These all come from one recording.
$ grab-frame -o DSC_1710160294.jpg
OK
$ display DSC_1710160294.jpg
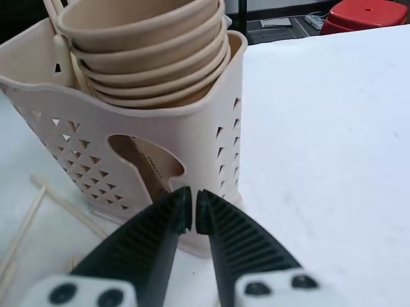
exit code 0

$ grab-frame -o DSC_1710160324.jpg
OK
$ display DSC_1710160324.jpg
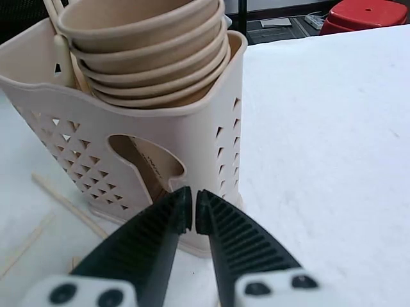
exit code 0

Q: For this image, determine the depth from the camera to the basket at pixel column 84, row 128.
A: about 16.5 centimeters
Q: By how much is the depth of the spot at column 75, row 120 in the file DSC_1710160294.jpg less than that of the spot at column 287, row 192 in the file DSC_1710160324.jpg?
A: 11.2 centimeters
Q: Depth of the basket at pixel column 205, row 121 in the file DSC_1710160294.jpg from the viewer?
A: about 13.2 centimeters
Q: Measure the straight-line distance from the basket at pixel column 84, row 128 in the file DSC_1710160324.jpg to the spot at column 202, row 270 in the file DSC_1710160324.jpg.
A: about 14.7 centimeters
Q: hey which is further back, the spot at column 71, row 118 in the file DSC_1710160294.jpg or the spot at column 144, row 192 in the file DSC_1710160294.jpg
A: the spot at column 144, row 192 in the file DSC_1710160294.jpg
